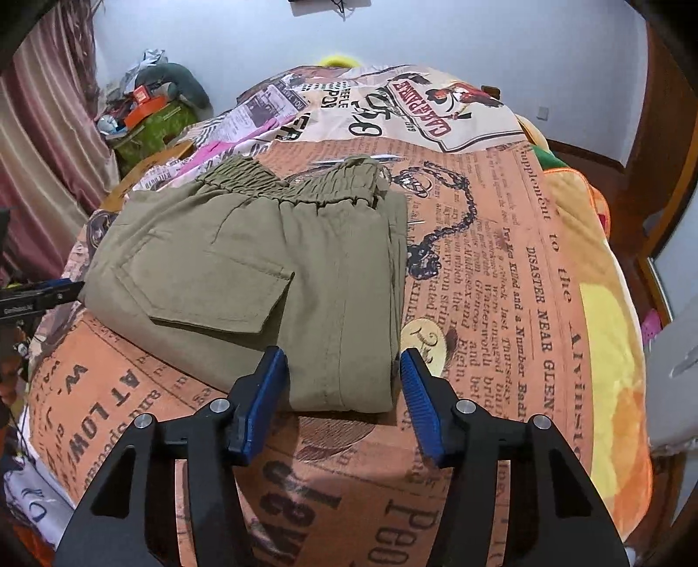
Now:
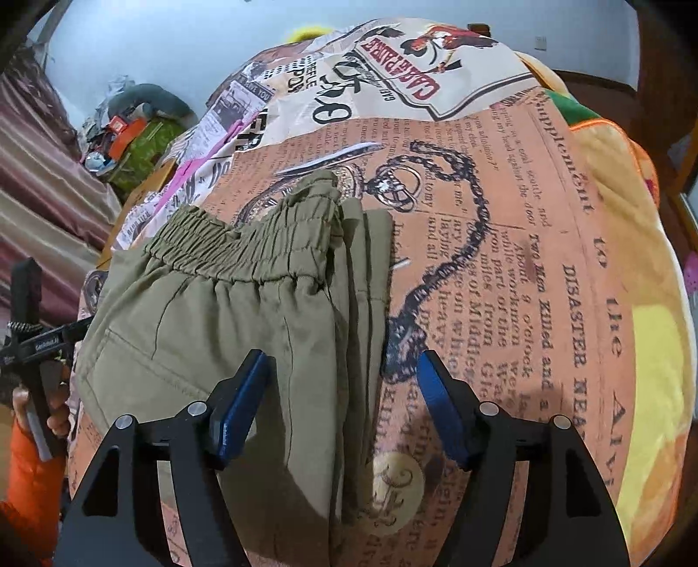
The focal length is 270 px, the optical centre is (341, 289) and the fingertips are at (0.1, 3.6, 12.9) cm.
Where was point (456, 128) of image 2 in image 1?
[458, 159]
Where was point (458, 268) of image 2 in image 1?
[456, 232]
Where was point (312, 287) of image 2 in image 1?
[367, 206]
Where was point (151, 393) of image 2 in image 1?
[207, 270]
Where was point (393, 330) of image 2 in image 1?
[417, 251]
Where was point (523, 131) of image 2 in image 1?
[507, 167]
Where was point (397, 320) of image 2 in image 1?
[419, 246]
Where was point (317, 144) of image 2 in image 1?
[351, 148]
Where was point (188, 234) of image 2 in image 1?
[244, 174]
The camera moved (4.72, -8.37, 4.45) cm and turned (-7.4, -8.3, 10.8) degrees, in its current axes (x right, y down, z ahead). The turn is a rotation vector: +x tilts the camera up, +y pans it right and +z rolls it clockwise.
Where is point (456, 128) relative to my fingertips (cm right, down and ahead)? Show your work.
Same point in image 1: (458, 159)
Lens distortion: too large to triangulate
Estimated depth: about 22.2 cm
Right of the camera: about 11.8 cm
Down from the camera: about -16.5 cm
Offset = (right, down, depth) - fingertips = (11.8, -16.5, 22.2) - (0.1, 3.6, 12.9) = (11.7, -20.1, 9.3) cm
Between the fingers? no
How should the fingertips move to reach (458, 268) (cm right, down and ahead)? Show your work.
Same point in image 1: (456, 232)
Lens distortion: too large to triangulate
Estimated depth: about 14.4 cm
Right of the camera: about 6.7 cm
Down from the camera: about -1.2 cm
Offset = (right, down, depth) - fingertips = (6.7, -1.2, 14.4) - (0.1, 3.6, 12.9) = (6.6, -4.8, 1.5) cm
Between the fingers? no
